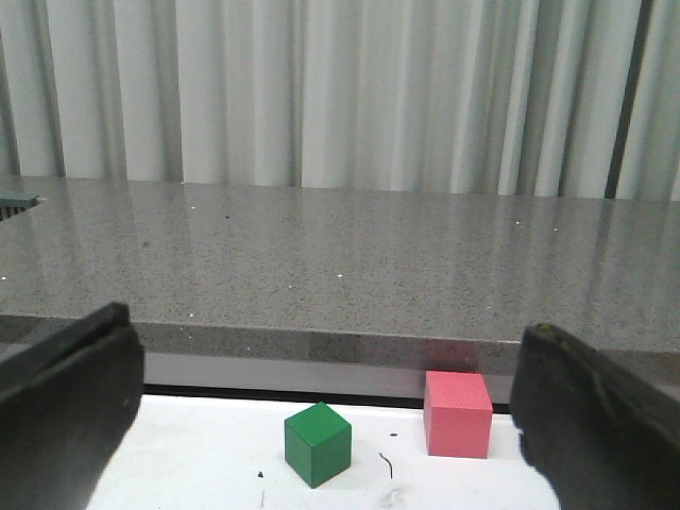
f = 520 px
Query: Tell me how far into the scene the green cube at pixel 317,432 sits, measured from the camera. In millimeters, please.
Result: 493 mm
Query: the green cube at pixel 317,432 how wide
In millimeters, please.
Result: 73 mm
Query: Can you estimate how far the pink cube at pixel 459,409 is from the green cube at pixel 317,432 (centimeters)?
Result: 14.1 cm
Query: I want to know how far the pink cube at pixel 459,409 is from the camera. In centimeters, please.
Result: 51.4 cm
